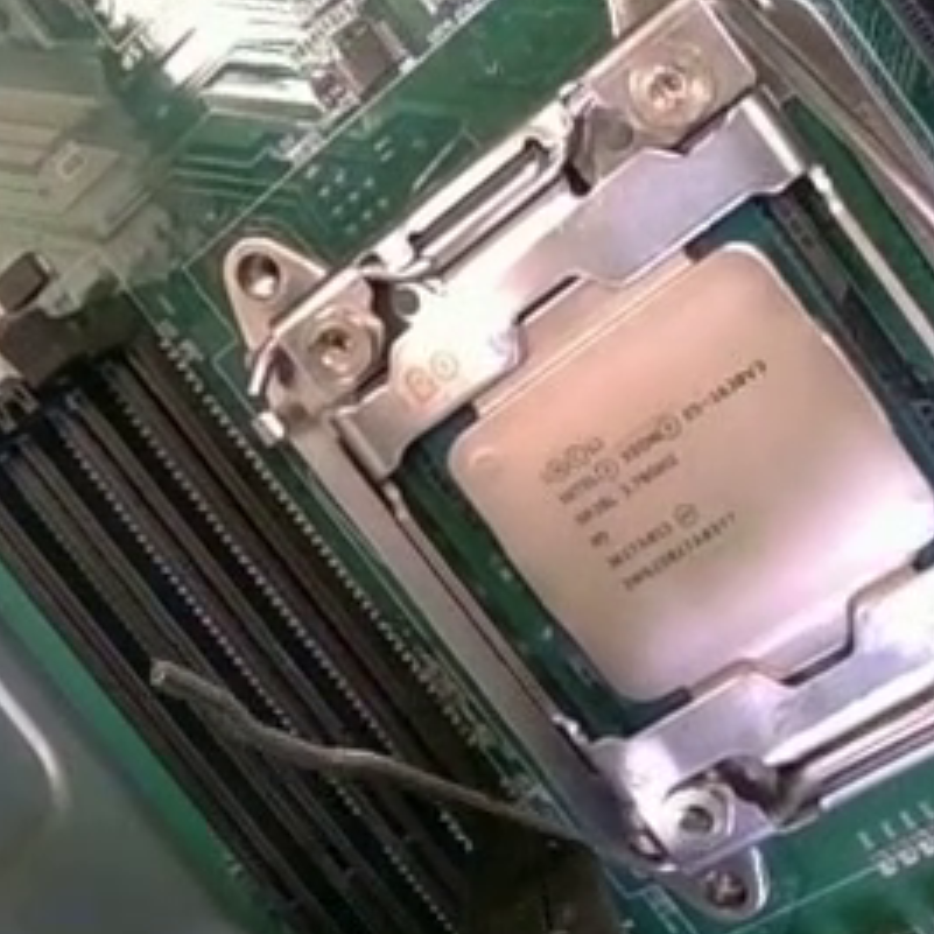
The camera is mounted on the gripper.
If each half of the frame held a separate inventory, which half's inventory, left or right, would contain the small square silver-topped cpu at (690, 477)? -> right
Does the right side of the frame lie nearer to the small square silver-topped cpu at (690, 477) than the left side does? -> yes
